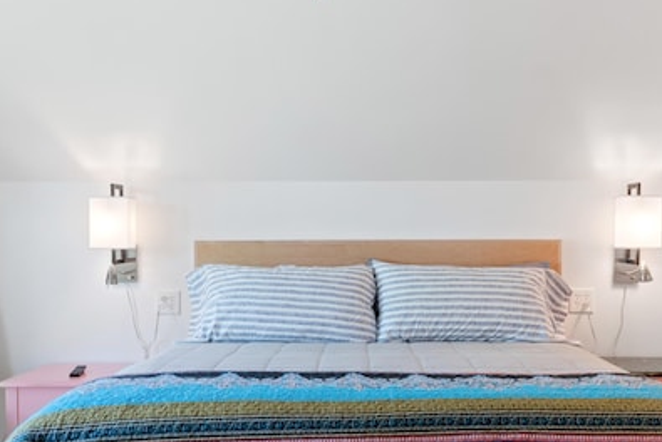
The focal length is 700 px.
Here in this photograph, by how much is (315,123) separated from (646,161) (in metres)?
1.53

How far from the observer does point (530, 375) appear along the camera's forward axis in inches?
80.2

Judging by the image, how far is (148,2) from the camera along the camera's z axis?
9.09ft

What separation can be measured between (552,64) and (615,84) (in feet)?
0.98

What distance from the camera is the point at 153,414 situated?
68.5 inches

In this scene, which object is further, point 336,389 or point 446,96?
point 446,96

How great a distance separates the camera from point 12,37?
291 centimetres

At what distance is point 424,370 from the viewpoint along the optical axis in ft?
7.12

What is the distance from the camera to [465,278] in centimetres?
293

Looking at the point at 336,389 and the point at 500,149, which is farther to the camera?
the point at 500,149

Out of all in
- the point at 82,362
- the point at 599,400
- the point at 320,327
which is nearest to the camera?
the point at 599,400

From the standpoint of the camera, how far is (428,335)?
2.78 m

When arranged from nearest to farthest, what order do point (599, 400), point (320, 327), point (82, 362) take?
point (599, 400)
point (320, 327)
point (82, 362)

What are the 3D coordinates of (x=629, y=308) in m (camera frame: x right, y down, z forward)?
(1.41, 0.42, 3.24)

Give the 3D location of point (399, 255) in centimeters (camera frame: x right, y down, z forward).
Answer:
(33, 16, 328)

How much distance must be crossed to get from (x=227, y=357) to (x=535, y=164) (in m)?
1.71

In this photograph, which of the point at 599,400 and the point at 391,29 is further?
the point at 391,29

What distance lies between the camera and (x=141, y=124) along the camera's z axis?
3189 mm

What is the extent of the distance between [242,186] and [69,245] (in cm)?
87

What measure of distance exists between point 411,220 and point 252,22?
3.81 feet

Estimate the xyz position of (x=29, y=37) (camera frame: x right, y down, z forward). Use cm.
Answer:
(-122, -74, 291)

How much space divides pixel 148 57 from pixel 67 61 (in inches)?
13.4

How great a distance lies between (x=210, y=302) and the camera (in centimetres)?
293
